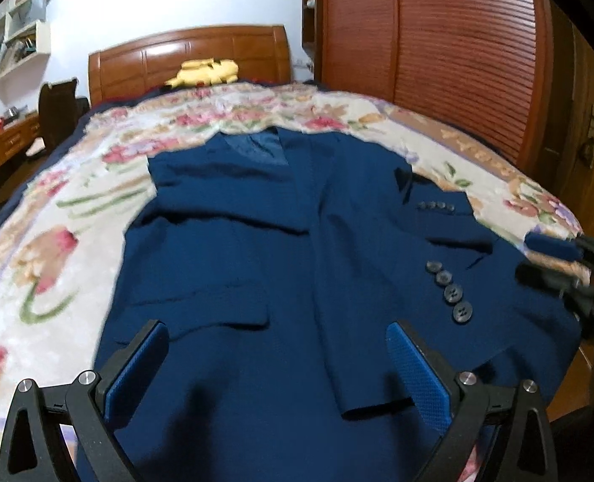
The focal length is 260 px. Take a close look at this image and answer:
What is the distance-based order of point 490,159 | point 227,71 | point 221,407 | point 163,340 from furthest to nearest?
point 227,71, point 490,159, point 221,407, point 163,340

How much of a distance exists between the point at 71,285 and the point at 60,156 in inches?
32.63

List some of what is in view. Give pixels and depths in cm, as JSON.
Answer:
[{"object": "floral bedspread", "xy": [51, 242], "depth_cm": 25.7}, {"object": "yellow plush toy", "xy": [205, 73], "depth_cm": 126.9}]

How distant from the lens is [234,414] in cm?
12.7

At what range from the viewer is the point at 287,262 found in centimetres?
24.0

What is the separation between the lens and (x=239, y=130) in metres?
0.639

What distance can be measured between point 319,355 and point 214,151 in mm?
457

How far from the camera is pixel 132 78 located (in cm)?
119.6

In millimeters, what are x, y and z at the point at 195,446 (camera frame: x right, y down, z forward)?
(-55, 117, 106)

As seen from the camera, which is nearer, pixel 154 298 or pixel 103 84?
pixel 154 298

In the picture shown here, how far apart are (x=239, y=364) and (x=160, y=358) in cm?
7.5

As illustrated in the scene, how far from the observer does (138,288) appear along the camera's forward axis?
0.676ft

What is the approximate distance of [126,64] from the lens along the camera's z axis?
44.44 inches

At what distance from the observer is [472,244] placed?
0.259 m

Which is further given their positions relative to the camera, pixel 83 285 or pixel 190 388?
pixel 83 285

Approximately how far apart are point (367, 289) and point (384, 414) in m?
0.096

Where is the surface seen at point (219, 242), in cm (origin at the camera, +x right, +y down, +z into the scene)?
(-7.9, 0.1, 26.0)

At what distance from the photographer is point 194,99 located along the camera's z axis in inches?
45.39
